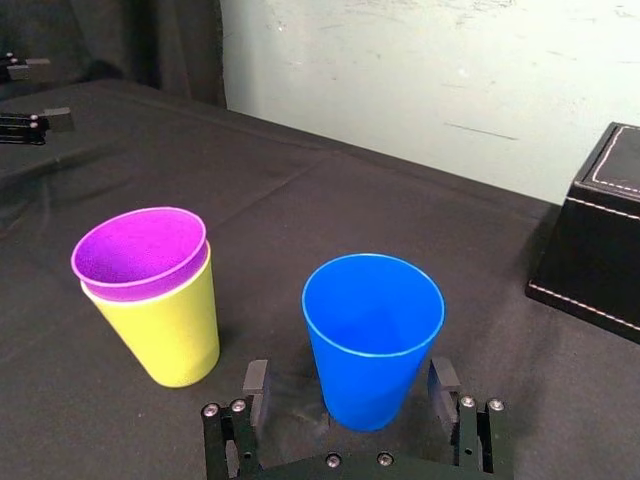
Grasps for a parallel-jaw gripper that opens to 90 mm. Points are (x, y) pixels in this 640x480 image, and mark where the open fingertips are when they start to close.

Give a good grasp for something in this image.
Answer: [[284, 330], [456, 350]]

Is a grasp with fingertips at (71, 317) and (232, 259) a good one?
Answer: Yes

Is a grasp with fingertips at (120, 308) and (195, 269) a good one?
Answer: No

